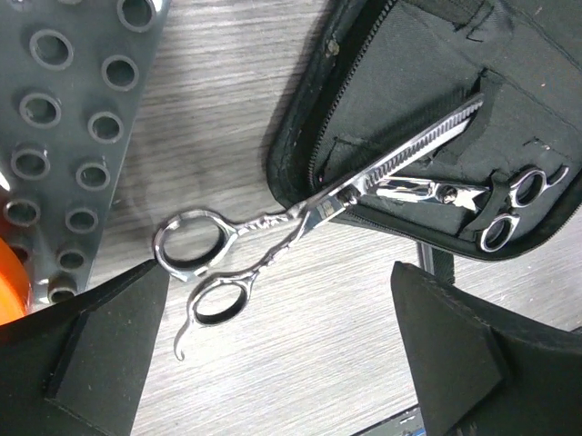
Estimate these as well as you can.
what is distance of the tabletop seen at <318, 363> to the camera It's about 258 millimeters away.
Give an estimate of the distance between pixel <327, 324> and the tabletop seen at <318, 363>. The distance is about 39 millimeters.
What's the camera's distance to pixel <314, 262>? I'd say 198 millimeters.
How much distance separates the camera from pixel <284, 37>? 129 millimeters, roughly.
